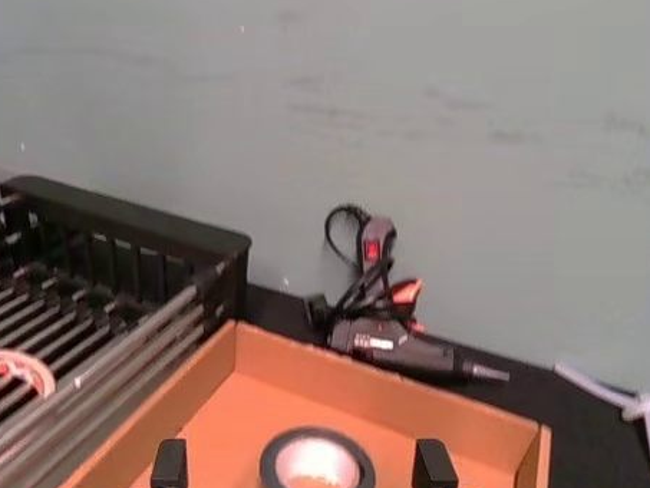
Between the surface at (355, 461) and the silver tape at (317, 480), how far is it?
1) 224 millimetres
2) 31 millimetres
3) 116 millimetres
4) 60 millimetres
2)
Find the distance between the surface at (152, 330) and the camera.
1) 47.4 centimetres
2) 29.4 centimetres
2)
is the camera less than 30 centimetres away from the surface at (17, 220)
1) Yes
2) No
2)
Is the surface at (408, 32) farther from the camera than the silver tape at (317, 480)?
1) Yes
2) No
1)
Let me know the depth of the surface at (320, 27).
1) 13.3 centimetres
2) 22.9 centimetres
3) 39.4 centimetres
3)
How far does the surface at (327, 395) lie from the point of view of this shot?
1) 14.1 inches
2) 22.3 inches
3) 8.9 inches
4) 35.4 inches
1)
